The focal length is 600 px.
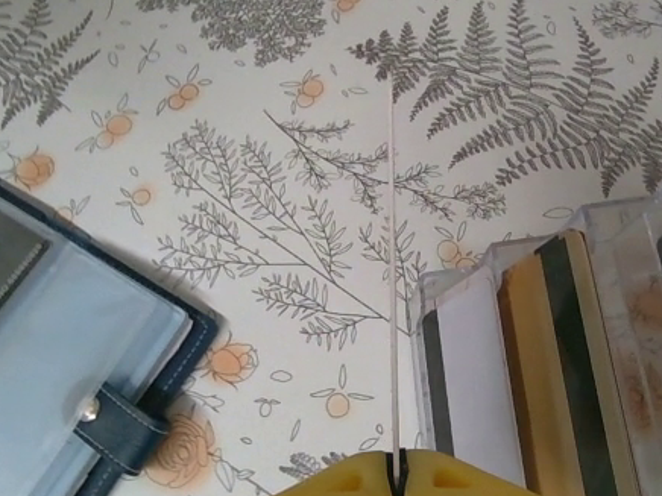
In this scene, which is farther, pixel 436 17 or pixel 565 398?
pixel 436 17

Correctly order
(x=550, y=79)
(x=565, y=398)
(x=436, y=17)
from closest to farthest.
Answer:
(x=565, y=398), (x=550, y=79), (x=436, y=17)

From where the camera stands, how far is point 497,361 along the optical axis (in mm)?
178

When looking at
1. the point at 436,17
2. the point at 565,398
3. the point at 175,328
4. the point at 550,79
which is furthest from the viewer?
the point at 436,17

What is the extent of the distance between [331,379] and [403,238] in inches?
2.60

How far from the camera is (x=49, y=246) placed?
26.7cm

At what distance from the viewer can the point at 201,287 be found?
258 mm

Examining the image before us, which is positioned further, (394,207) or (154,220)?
(154,220)

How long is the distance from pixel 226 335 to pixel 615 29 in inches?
9.02

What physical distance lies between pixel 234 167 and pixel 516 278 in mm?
148

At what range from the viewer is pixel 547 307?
0.549 ft

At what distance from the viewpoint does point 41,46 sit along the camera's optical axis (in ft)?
1.065

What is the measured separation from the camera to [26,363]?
247mm

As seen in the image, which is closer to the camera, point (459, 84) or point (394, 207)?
point (394, 207)

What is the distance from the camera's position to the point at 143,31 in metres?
0.318

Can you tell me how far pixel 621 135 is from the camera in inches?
9.93

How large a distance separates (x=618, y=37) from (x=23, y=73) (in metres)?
0.298

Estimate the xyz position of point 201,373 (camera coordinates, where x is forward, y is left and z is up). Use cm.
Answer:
(24.4, 5.2, -5.1)

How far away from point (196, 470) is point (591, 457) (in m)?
0.148

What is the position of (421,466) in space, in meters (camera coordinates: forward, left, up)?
(0.083, -0.013, -0.031)

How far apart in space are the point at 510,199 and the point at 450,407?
0.096 meters

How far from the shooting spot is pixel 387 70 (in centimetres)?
28.4

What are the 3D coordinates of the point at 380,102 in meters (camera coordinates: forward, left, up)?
(0.279, -0.024, 0.068)
